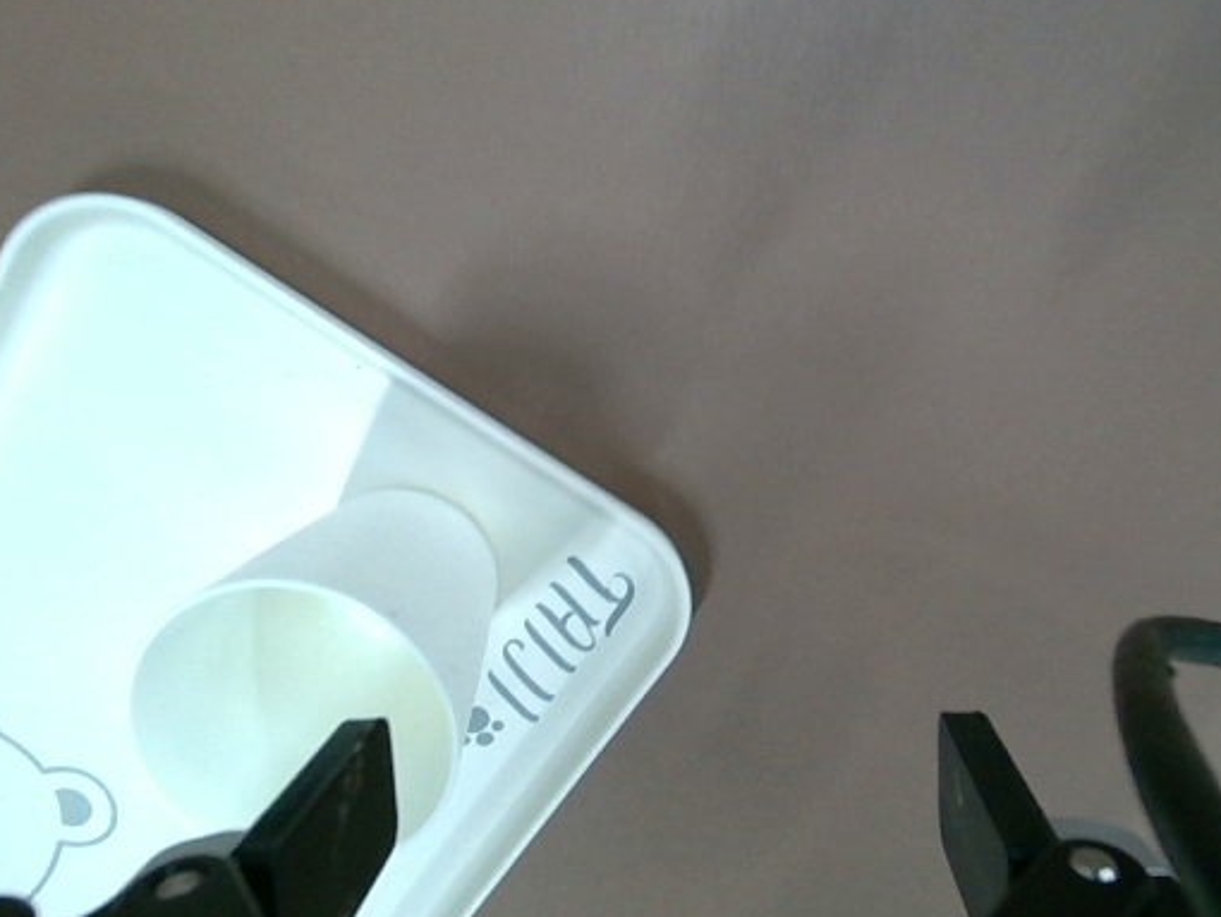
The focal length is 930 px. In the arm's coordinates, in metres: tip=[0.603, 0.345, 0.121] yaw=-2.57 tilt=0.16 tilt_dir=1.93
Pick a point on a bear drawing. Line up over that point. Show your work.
Bear drawing: at (20, 808)
Where the gripper would land: (699, 480)
Offset right in the image ≈ -0.234 m
Offset up in the image ≈ -0.117 m
Image right, in the arm's axes = (cos(yaw), sin(yaw)) = (cos(-2.57), sin(-2.57)) = (-0.841, -0.541)
Image up, in the arm's axes = (-sin(yaw), cos(yaw)) = (0.541, -0.841)
Move = offset right × image right + offset up × image up = -0.234 × (-0.841, -0.541) + (-0.117) × (0.541, -0.841) = (0.133, 0.225) m
New position = tip + move = (0.603, 0.345) + (0.133, 0.225) = (0.736, 0.570) m
Distance to move = √(0.133² + 0.225²) = 0.261 m
Lined up before the move (within 0.02 m)? 0.261 ≥ 0.02, so no
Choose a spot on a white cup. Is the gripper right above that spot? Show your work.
White cup: at (362, 616)
Where the gripper would land: (699, 480)
Offset right in the image ≈ -0.070 m
Offset up in the image ≈ 0.000 m
Image right, in the arm's axes = (cos(yaw), sin(yaw)) = (cos(-2.57), sin(-2.57)) = (-0.841, -0.541)
Image up, in the arm's axes = (-sin(yaw), cos(yaw)) = (0.541, -0.841)
Move = offset right × image right + offset up × image up = -0.070 × (-0.841, -0.541) + 0.000 × (0.541, -0.841) = (0.059, 0.038) m
New position = tip + move = (0.603, 0.345) + (0.059, 0.038) = (0.662, 0.383) m
Distance to move = √(0.059² + 0.038²) = 0.070 m
Lined up (within 0.02 m)? 0.070 ≥ 0.02, so no
